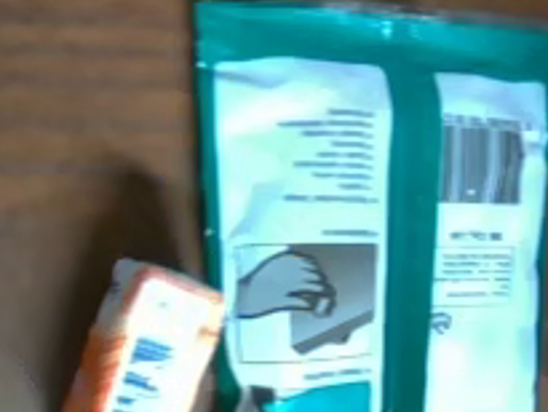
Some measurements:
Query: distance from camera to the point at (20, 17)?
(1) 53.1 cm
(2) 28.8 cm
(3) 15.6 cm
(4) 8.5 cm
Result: 2
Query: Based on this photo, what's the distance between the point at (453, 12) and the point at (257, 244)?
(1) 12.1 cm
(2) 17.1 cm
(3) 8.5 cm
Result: 1
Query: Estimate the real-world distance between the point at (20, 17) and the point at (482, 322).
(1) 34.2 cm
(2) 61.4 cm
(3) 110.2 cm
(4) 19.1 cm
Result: 4
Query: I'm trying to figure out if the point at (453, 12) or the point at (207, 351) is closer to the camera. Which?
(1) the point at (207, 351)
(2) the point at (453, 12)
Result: 1
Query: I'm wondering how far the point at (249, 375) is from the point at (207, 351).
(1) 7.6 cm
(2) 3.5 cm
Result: 2
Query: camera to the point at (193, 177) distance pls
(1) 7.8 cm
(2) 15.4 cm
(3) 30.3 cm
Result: 3
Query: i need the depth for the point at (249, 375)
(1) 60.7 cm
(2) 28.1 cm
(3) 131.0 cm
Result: 2
